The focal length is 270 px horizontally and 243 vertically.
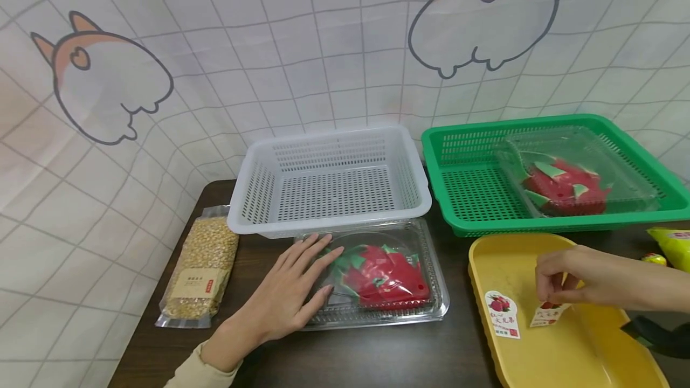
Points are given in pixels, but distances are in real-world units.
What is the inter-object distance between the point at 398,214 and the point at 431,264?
10.0 centimetres

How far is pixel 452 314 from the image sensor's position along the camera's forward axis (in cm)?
41.2

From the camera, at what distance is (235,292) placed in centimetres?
49.3

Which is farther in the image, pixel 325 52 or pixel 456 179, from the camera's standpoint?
pixel 456 179

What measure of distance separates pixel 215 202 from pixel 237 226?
0.26 meters

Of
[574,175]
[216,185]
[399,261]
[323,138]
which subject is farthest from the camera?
[216,185]

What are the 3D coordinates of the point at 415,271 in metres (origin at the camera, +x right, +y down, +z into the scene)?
(0.097, 0.120, 0.376)

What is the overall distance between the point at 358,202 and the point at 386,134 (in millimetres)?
183

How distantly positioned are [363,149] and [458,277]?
13.95 inches

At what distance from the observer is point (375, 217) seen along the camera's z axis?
0.44 m

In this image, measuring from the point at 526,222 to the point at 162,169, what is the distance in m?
0.65

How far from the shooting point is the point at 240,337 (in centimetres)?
32.4

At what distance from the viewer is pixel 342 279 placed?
15.98 inches

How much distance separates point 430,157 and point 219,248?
44.0cm

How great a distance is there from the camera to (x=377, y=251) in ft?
1.32

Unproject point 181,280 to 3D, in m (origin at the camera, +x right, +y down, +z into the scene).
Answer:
(-0.286, 0.167, 0.468)

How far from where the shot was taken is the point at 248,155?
1.850 ft

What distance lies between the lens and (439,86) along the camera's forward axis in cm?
47.5

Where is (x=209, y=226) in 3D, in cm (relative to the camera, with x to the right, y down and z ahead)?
(-27.5, 7.1, 54.1)

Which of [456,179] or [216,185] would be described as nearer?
[456,179]

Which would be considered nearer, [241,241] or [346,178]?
[241,241]

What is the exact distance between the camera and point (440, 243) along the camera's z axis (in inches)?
19.25

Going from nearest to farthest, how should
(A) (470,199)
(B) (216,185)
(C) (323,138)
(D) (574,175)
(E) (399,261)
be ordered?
(E) (399,261), (D) (574,175), (A) (470,199), (C) (323,138), (B) (216,185)
